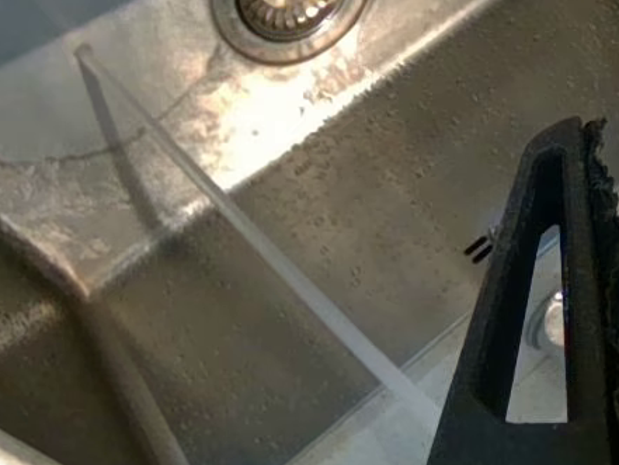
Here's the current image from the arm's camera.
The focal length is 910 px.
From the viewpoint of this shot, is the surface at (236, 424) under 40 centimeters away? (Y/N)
N
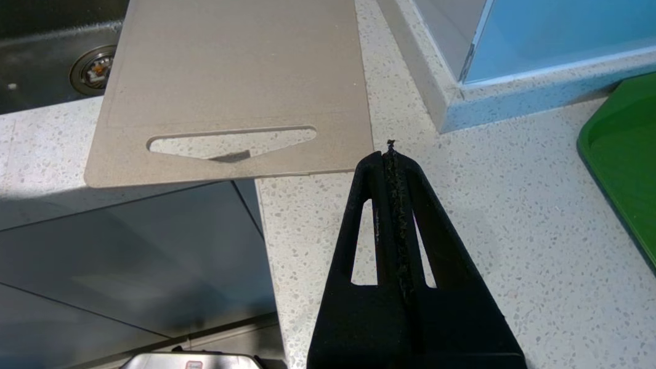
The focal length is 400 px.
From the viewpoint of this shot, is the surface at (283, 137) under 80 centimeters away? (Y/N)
Y
